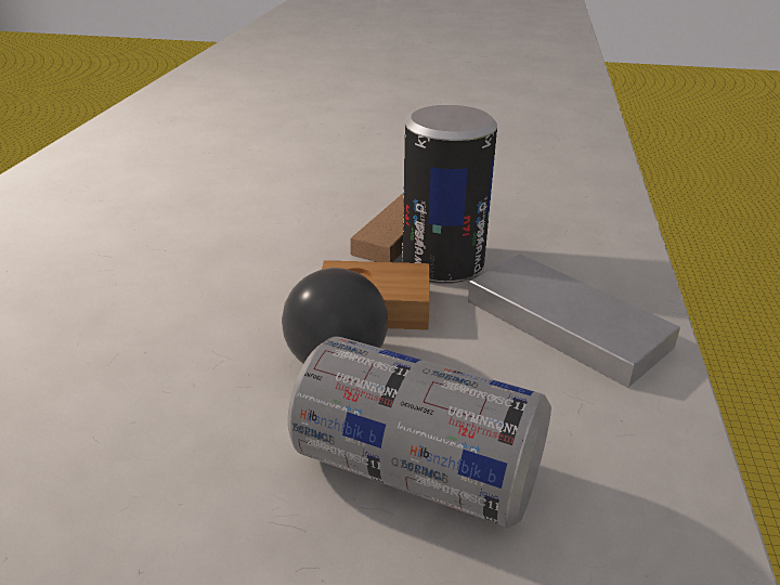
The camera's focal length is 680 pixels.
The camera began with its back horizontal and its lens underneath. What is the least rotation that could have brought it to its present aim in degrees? 57°
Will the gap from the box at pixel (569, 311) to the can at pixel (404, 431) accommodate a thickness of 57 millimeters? Yep
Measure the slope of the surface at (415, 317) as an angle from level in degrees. 90°
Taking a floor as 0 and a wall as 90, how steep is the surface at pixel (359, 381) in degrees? 24°
